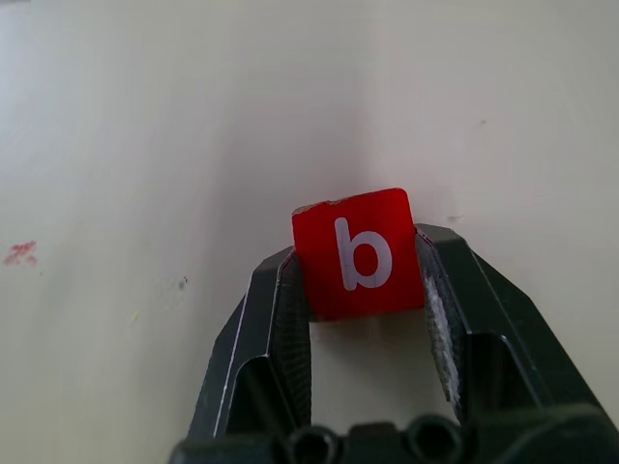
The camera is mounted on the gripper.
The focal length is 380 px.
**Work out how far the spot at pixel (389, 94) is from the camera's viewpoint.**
13.0 centimetres

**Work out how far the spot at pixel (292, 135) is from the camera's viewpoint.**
13.3 centimetres

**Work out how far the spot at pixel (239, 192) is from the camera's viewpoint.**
13.1 centimetres

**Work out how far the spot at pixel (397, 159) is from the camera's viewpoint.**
12.1 centimetres

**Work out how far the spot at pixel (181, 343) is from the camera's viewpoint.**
11.8 centimetres

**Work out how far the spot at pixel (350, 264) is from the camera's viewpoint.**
9.9 centimetres

